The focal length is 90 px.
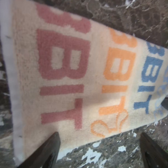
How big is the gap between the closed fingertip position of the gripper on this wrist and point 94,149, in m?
0.08

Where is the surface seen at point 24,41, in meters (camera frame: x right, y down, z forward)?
(-0.044, -0.030, 0.080)

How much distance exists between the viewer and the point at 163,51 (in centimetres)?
12.9

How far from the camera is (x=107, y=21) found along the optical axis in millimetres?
111

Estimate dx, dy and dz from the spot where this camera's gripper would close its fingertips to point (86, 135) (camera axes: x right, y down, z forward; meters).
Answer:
(-0.010, 0.011, 0.028)

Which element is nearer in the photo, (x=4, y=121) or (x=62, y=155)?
(x=4, y=121)

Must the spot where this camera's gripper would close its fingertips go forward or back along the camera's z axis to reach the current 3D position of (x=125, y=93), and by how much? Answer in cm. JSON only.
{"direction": "forward", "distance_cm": 3.5}

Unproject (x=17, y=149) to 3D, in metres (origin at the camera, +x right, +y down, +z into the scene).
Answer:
(-0.064, 0.061, 0.105)

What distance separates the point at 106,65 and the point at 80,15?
56 mm

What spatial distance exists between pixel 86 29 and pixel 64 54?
30 mm

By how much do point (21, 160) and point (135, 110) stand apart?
0.16 metres

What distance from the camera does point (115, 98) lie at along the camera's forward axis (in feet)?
0.41

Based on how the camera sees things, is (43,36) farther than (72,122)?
No

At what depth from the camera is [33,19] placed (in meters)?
0.08

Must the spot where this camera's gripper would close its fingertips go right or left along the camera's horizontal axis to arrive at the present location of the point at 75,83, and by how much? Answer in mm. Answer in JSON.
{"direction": "left", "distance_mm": 22}

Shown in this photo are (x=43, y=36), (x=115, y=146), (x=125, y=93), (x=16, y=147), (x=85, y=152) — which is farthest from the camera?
(x=115, y=146)

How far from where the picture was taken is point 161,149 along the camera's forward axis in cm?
6.1

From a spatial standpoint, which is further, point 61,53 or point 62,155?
point 62,155

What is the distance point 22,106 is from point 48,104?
0.02m

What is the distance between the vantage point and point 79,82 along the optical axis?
3.98 inches

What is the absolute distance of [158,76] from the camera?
143 millimetres

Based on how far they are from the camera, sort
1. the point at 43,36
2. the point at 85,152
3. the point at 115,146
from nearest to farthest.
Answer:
the point at 43,36, the point at 85,152, the point at 115,146

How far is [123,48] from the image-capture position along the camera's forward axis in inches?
4.12

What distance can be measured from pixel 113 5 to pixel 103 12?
0.056ft

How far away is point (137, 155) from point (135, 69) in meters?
0.21

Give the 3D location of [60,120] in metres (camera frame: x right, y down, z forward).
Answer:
(-0.024, 0.036, 0.106)

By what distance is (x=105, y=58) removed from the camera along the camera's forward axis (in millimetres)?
102
